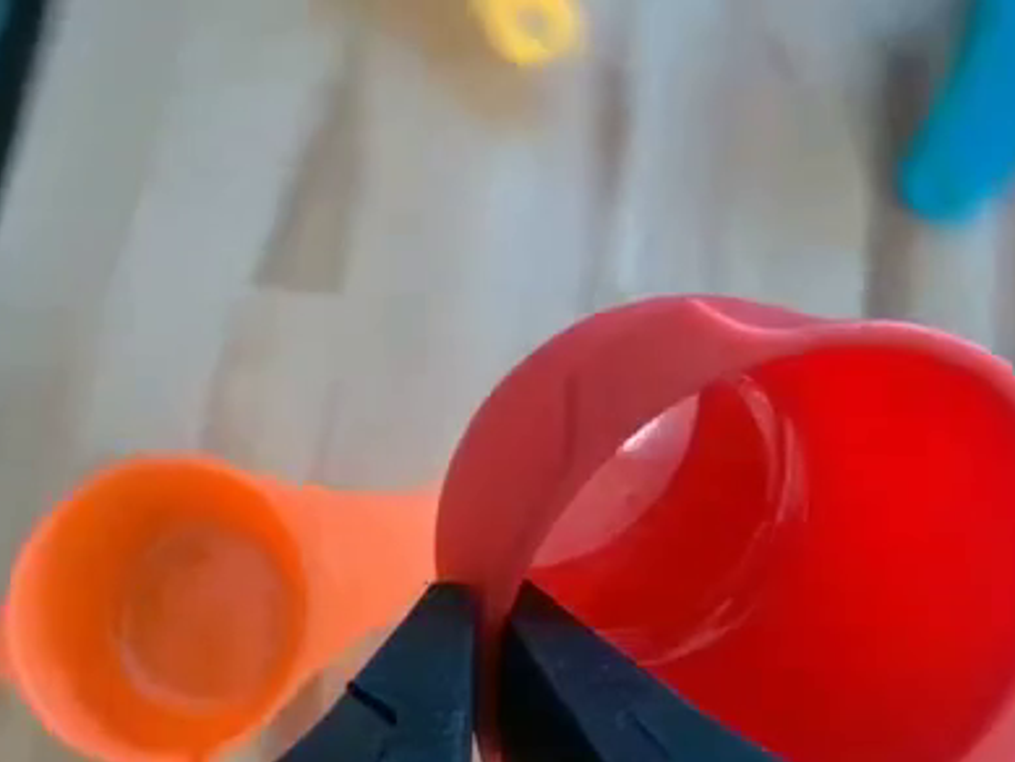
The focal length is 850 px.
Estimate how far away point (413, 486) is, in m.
0.29
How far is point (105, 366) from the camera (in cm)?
30.0
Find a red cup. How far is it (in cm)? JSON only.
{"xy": [771, 481], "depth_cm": 14.6}
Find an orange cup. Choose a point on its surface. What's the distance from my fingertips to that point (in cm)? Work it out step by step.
Where the fingertips would meet: pixel (483, 615), depth: about 10.9 cm
Orange cup: pixel (210, 575), depth: about 27.7 cm
Ahead = object depth - fingertip depth = 27.7 - 10.9 = 16.8 cm
Right of the fingertips: about -7.3 cm
Down from the fingertips: about 1.6 cm
Straight-line distance = sqrt(ahead^2 + right^2 + down^2) = sqrt(16.8^2 + (-7.3)^2 + 1.6^2) = 18.4 cm
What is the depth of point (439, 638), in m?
0.09
